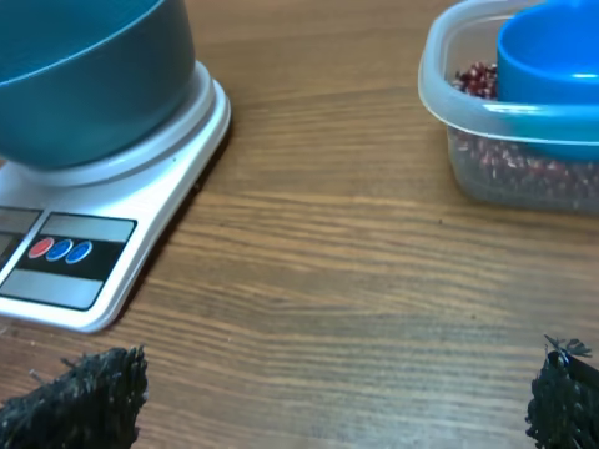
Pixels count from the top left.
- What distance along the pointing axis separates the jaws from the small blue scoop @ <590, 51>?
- 160 mm
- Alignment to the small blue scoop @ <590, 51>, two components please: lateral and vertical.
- right: 129 mm, up: 65 mm
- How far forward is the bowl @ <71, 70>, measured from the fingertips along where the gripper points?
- 130 mm
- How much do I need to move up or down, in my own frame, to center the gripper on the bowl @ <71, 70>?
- up: 58 mm
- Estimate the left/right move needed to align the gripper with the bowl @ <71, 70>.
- left: 130 mm
